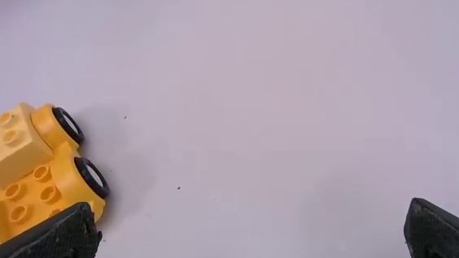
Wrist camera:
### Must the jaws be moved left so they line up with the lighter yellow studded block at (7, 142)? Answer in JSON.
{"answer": true}

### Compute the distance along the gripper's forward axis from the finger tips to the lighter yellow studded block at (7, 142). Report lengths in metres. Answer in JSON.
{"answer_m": 0.071}

